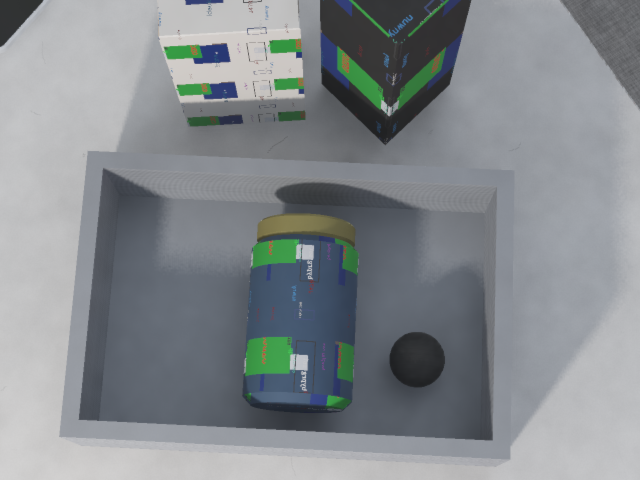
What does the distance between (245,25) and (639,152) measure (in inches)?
13.37

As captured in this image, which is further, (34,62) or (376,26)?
(34,62)

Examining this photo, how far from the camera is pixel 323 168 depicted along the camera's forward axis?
871mm

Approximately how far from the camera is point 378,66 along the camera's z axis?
2.704ft

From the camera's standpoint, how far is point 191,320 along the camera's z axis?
36.19 inches

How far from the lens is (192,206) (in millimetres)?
940

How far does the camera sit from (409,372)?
2.867 feet

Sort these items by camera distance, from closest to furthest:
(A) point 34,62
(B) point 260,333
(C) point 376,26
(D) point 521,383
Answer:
1. (C) point 376,26
2. (B) point 260,333
3. (D) point 521,383
4. (A) point 34,62

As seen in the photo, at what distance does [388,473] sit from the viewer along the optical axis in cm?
89.4

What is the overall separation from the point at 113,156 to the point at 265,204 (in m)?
0.13

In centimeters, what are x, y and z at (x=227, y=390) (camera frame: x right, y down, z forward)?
(-6.7, 11.0, 90.6)

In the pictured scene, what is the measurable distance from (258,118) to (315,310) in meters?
0.18

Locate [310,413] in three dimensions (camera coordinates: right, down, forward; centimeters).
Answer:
(-0.7, 12.6, 90.2)

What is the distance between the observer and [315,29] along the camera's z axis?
97.7 cm

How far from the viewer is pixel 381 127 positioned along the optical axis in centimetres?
92.5

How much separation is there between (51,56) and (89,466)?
1.048 feet

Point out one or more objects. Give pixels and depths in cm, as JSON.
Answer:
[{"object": "ball", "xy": [417, 359], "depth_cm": 87.1}]

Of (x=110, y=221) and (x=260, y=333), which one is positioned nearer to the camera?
(x=260, y=333)
